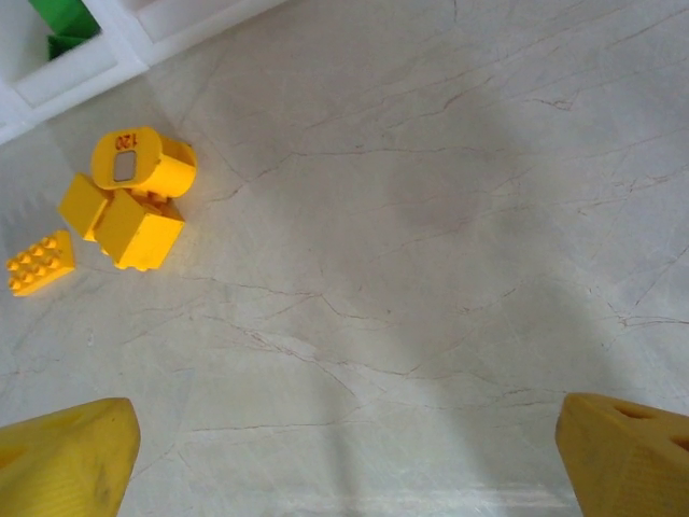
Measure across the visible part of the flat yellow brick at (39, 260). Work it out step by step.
Actual span: about 3.2 cm
Opposite edges: (31, 246), (51, 282)
Apparent span = sqrt((51 - 31)^2 + (282 - 246)^2) = 41 px
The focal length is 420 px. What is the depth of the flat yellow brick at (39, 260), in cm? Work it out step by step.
Distance from the camera = focal length * actual span / apparent span = 420 * 3.2 / 41 = 32.8 cm
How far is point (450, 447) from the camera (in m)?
0.20
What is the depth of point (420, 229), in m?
0.22
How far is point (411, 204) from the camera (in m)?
0.22
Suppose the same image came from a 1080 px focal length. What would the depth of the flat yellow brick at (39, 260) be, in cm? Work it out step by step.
Distance from the camera = focal length * actual span / apparent span = 1080 * 3.2 / 41 = 84.3 cm
